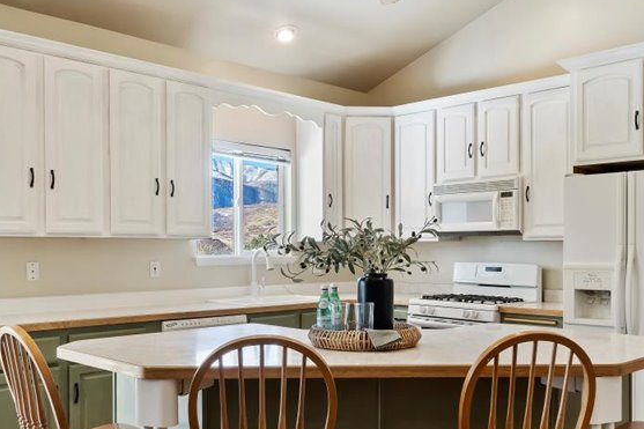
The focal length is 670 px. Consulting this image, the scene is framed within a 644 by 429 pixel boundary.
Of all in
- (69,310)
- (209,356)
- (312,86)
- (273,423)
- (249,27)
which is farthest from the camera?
(312,86)

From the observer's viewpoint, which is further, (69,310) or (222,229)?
(222,229)

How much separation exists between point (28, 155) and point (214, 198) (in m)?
1.52

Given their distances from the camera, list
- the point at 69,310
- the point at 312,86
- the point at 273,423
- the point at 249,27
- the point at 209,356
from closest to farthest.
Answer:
the point at 209,356 < the point at 273,423 < the point at 69,310 < the point at 249,27 < the point at 312,86

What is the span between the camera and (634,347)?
2249 millimetres

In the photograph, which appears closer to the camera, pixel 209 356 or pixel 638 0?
pixel 209 356

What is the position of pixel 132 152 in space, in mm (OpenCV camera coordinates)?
(-1143, -372, 4260)

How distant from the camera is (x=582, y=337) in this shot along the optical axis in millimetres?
2503

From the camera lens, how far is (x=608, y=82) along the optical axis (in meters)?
3.94

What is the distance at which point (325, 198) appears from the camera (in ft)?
17.5

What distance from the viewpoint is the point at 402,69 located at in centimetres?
588

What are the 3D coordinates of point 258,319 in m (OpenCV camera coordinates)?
(-0.43, 0.73, 4.67)

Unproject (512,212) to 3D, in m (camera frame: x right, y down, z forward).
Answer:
(1.35, -0.01, 4.65)

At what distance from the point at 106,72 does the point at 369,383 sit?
2.78 meters

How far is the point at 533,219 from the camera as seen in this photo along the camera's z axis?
458 centimetres

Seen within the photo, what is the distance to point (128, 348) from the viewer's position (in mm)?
2323

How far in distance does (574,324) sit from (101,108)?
10.1 feet

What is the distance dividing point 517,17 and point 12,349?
13.8ft

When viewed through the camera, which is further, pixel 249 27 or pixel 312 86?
pixel 312 86

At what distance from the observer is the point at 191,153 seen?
456 cm

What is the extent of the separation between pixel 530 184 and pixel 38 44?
317 cm

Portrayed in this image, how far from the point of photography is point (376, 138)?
5.51 meters

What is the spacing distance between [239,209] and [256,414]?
3.05 m
